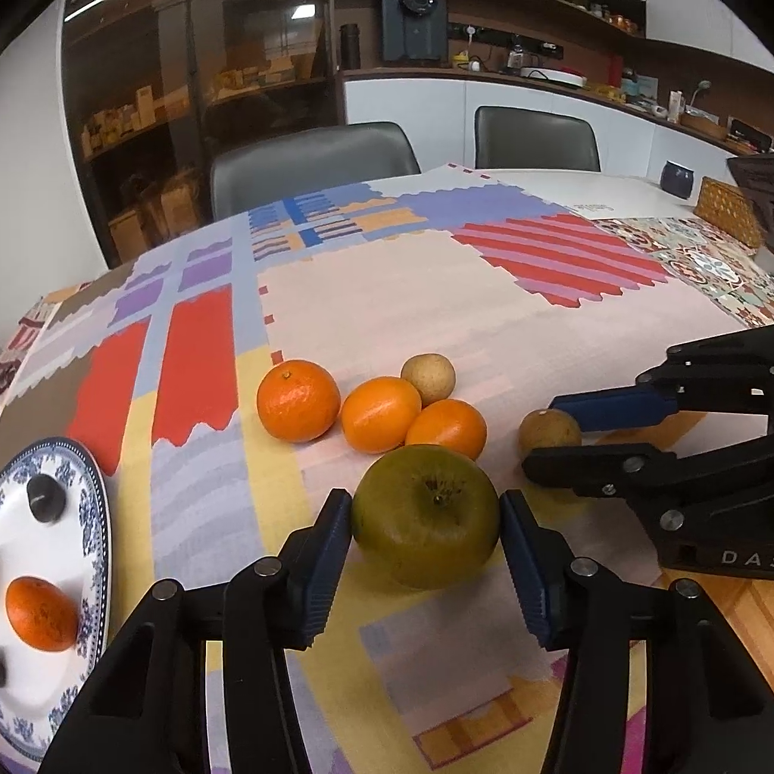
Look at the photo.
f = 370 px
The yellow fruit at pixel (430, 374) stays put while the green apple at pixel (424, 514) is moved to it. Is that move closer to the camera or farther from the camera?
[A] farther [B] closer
A
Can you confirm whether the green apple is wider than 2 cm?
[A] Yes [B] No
A
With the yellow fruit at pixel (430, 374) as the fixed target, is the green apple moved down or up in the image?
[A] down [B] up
B
